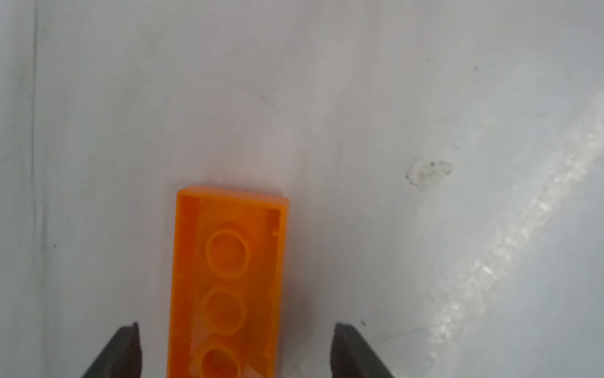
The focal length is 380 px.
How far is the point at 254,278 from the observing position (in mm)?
110

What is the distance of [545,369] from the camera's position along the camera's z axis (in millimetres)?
119

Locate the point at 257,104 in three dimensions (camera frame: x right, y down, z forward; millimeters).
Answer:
(-14, -24, 113)

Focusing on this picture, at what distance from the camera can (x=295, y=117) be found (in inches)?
4.43

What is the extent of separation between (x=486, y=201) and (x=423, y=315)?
0.113 feet

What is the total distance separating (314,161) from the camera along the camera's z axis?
0.376ft

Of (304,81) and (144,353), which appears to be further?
(144,353)

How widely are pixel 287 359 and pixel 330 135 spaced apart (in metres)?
0.066

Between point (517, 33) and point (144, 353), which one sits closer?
point (517, 33)

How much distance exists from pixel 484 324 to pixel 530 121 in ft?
0.172

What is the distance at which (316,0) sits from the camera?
106 mm

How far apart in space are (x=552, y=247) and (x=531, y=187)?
0.015 metres

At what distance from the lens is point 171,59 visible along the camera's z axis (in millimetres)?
112

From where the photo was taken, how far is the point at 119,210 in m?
0.123

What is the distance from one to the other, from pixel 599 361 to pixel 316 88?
97mm

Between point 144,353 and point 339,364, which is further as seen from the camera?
point 144,353

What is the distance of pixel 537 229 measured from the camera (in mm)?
113

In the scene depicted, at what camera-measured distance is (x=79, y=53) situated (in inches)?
4.52

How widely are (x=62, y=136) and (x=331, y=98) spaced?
0.308 feet

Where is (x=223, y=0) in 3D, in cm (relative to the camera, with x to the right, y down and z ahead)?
(-2.4, -5.4, 10.8)

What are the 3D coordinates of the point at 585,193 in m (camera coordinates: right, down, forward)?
(0.070, 0.000, 0.110)
